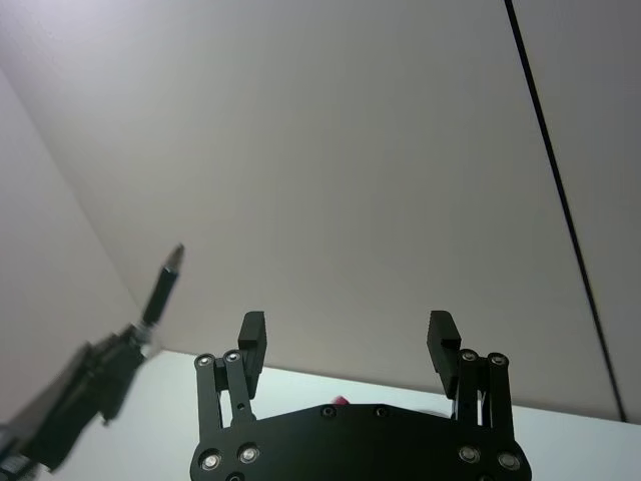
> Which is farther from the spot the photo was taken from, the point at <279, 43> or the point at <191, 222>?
The point at <191, 222>
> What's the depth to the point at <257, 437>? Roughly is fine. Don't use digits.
Twelve centimetres
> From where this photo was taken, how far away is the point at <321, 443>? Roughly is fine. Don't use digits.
Eleven centimetres
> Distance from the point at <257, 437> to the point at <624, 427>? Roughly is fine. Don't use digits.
Thirty-nine centimetres
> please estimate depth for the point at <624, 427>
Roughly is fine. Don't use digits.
Thirty-five centimetres
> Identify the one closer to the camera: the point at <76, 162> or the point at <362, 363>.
The point at <362, 363>
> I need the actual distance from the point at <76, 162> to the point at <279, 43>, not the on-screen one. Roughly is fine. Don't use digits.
Sixty-six centimetres
